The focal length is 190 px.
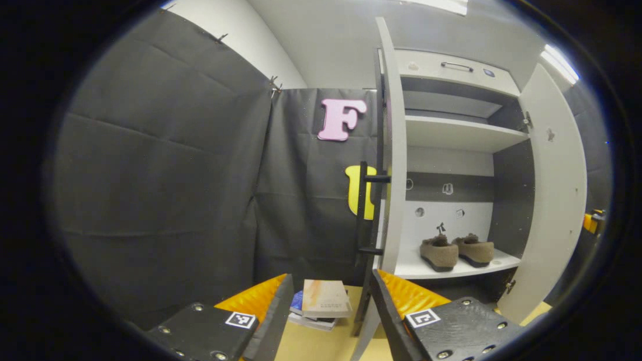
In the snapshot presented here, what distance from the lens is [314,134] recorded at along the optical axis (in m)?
0.97

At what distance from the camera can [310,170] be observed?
971 millimetres

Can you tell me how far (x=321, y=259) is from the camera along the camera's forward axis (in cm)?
93.0

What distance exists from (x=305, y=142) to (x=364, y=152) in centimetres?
31.7

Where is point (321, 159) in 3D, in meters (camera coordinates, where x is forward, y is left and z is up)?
(0.961, -0.001, 0.122)

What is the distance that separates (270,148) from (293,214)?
43.6 centimetres

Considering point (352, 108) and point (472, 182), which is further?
point (352, 108)

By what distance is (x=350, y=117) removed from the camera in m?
0.94

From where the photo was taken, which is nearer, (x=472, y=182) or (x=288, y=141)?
(x=472, y=182)

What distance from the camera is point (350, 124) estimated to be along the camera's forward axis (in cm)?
94.6

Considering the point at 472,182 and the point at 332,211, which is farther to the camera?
the point at 332,211

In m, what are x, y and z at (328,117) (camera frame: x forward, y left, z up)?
(0.964, -0.041, 0.387)

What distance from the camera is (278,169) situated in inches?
39.44

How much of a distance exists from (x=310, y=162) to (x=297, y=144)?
135 mm

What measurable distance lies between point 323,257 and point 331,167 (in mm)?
546

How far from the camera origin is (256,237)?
3.268 feet

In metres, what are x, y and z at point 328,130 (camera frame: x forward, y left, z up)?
(0.964, -0.041, 0.302)

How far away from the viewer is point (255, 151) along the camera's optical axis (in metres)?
1.05

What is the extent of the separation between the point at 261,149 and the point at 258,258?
746 mm

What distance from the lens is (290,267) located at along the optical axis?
3.123ft

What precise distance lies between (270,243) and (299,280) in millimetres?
298
